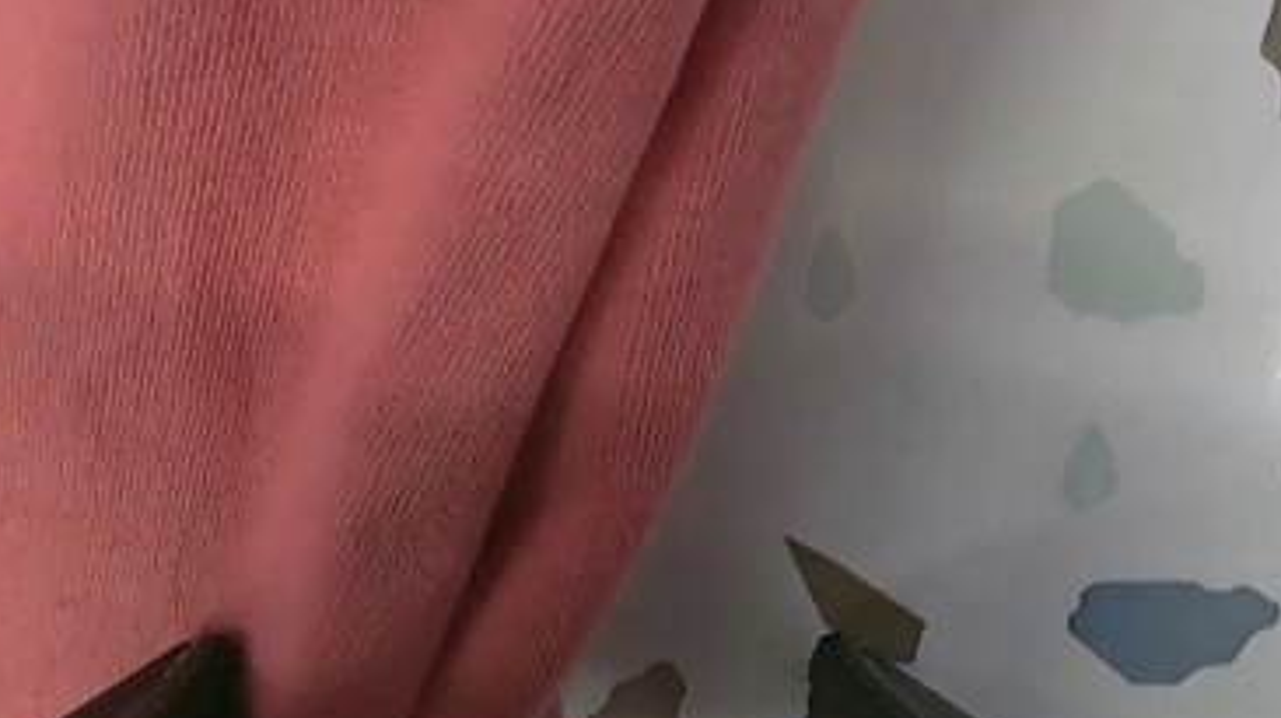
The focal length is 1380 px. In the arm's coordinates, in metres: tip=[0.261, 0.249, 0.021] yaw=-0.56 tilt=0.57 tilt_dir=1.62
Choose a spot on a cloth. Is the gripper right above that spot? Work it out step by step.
Cloth: at (64, 159)
Going straight down, the gripper lands at: (519, 677)
Gap right in the image ≈ -0.037 m
Gap up in the image ≈ 0.056 m
Image right, in the arm's axes = (cos(yaw), sin(yaw)) = (cos(-0.56), sin(-0.56)) = (0.847, -0.531)
Image up, in the arm's axes = (-sin(yaw), cos(yaw)) = (0.531, 0.847)
Move = gap right × image right + gap up × image up = -0.037 × (0.847, -0.531) + 0.056 × (0.531, 0.847) = (-0.002, 0.067) m
Goal = tip + move = (0.261, 0.249) + (-0.002, 0.067) = (0.259, 0.316) m
Distance to move = √((-0.002)² + 0.067²) = 0.067 m
Lined up (within 0.02 m)? 0.067 ≥ 0.02, so no
